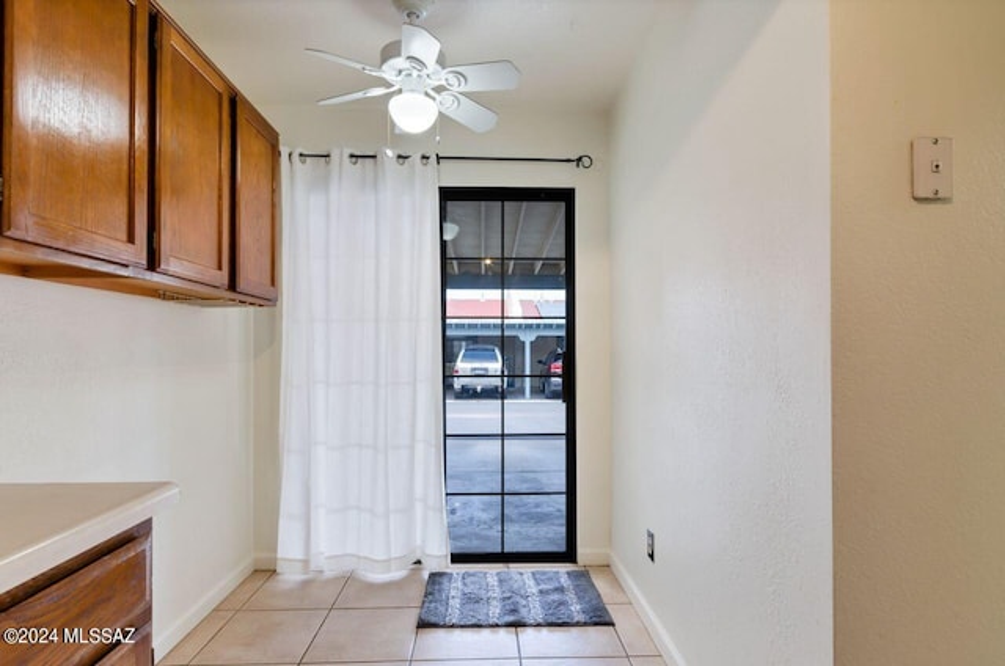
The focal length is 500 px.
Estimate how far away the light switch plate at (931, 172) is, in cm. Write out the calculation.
Edges: (932, 136), (931, 201)
Physical span ≈ 13.8 cm
Apparent span = sqrt((932 - 931)^2 + (201 - 136)^2) = 65 px
Distance = focal length * physical span / apparent span = 500 * 13.8 / 65 = 106.2 cm
